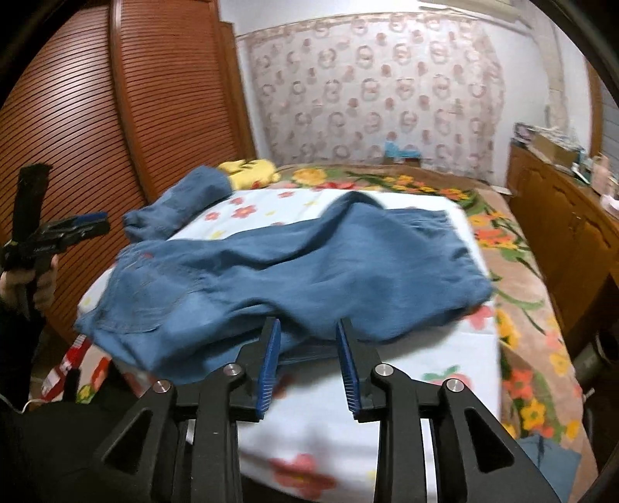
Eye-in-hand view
1. Point to a louvred wooden wardrobe, then give the depth in centimeters.
[116, 116], 59.4 cm
2. What is the distance between the camera and the yellow plush toy in centimeters? Number only.
120.3
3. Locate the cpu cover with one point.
no cpu cover in view
